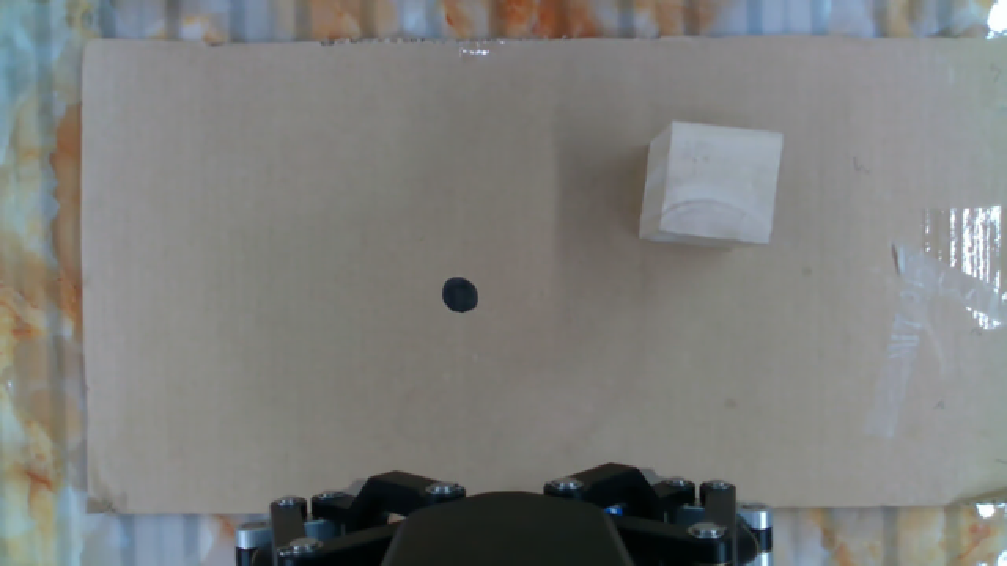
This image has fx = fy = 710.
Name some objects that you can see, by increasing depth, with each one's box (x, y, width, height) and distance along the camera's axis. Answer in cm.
wooden block: [639, 123, 143, 124], 37.9 cm
black round disc: [442, 277, 36, 36], 44.0 cm

